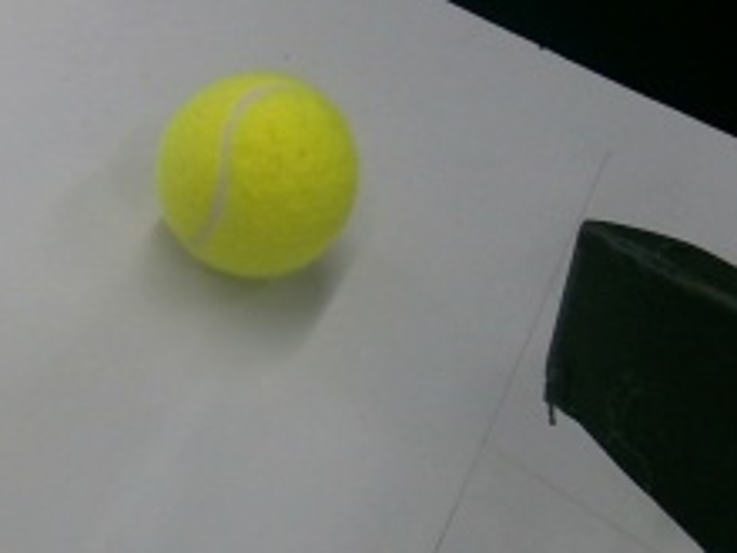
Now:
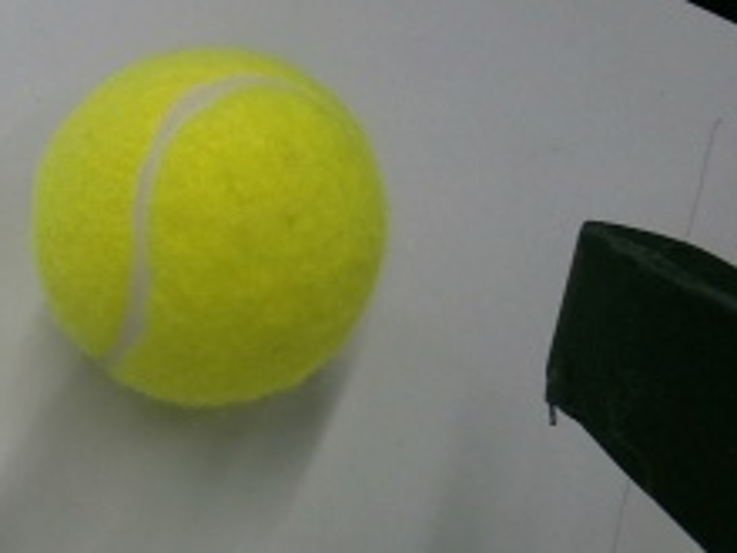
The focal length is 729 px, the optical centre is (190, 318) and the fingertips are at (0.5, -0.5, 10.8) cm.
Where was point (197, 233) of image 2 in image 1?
[254, 157]
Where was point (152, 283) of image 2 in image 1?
[229, 184]
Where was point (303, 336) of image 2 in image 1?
[308, 222]
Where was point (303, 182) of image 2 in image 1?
[310, 136]
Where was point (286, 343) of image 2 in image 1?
[299, 226]
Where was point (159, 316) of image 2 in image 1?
[231, 203]
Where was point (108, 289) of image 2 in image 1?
[204, 190]
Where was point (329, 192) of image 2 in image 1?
[324, 143]
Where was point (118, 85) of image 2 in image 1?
[213, 87]
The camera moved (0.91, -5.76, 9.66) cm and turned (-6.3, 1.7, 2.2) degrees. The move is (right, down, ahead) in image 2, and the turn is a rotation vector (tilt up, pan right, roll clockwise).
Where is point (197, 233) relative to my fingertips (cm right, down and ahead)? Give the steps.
Match in image 1: (254, 157)
Lens distortion: small
Without the rotation = (254, 157) rotated by (6.3, -1.7, -2.2) degrees = (226, 69)
Parallax in y = 69 - 233 = -164 px
Pixels from centre = 69 - 318 = -249 px
Depth = (focal length × move down - pixels from centre × move ahead) / parallax = (729 × (-5.76) - (-249) × 9.66) / (-164) = (-4199.04 - (-2405.34)) / (-164) = -1793.7 / (-164) = 10.9 cm
Right of the camera = (x - centre x) × depth / focal length = (197 - 190) × 10.9 / 729 = 0.1 cm
Down from the camera = (y - centre y) × depth / focal length = (233 - 318) × 10.9 / 729 = -1.3 cm
Offset = (right, down, depth) - fingertips = (0.1, -1.3, 10.9) - (0.5, -0.5, 10.8) = (-0.4, -0.8, 0.1) cm
Would closing now pinch that exact spot? yes
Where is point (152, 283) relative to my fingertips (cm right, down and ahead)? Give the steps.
Match in image 1: (229, 184)
Lens distortion: small
Without the rotation = (229, 184) rotated by (6.3, -1.7, -2.2) degrees = (201, 98)
Parallax in y = 98 - 283 = -185 px
Pixels from centre = 98 - 318 = -220 px
Depth = (focal length × move down - pixels from centre × move ahead) / parallax = (729 × (-5.76) - (-220) × 9.66) / (-185) = (-4199.04 - (-2125.2)) / (-185) = -2073.84 / (-185) = 11.2 cm
Right of the camera = (x - centre x) × depth / focal length = (152 - 190) × 11.2 / 729 = -0.6 cm
Down from the camera = (y - centre y) × depth / focal length = (283 - 318) × 11.2 / 729 = -0.5 cm
Offset = (right, down, depth) - fingertips = (-0.6, -0.5, 11.2) - (0.5, -0.5, 10.8) = (-1.1, 0.0, 0.4) cm
Would closing now pinch that exact spot? yes
